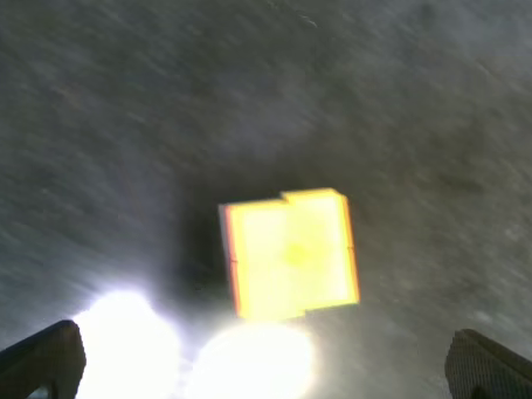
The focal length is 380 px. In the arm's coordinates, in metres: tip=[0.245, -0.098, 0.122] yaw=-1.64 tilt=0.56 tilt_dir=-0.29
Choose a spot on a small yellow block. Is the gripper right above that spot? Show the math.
Small yellow block: at (291, 254)
Spot straight below the gripper: (247, 293)
Gap right in the image ≈ 0.019 m
Gap up in the image ≈ 0.017 m
Image right, in the arm's axes = (cos(yaw), sin(yaw)) = (cos(-1.64), sin(-1.64)) = (-0.069, -0.998)
Image up, in the arm's axes = (-sin(yaw), cos(yaw)) = (0.998, -0.069)
Move = gap right · image right + gap up · image up = 0.019 · (-0.069, -0.998) + 0.017 · (0.998, -0.069) = (0.016, -0.020) m
Target = tip + move = (0.245, -0.098) + (0.016, -0.020) = (0.261, -0.118) m
Distance to move = √(0.016² + (-0.020)²) = 0.026 m
Lined up (within 0.02 m)? 0.026 ≥ 0.02, so no
